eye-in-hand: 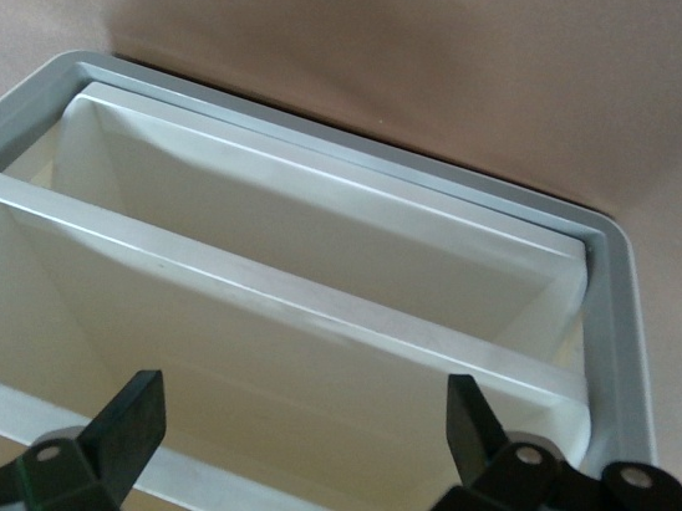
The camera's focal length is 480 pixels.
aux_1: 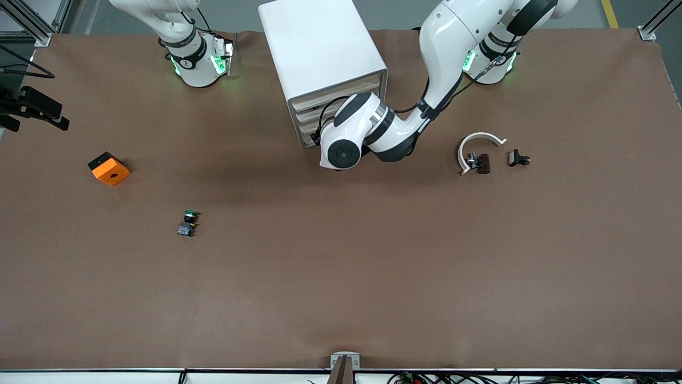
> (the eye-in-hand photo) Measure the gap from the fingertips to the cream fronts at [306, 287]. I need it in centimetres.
4.3 centimeters.
